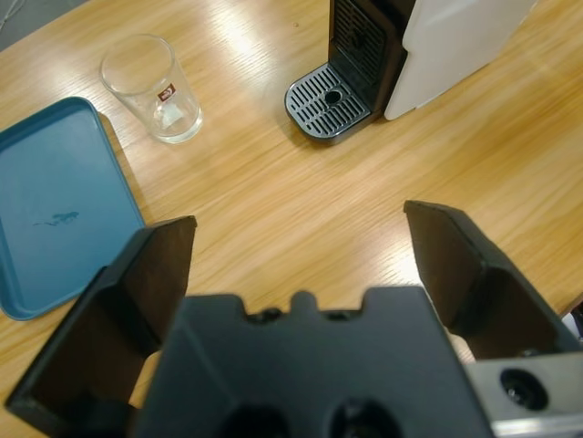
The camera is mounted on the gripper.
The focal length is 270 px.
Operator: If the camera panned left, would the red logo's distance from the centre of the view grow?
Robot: no
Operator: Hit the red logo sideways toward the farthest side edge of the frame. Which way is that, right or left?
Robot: right
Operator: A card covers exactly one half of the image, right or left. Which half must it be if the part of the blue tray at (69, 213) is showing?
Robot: right
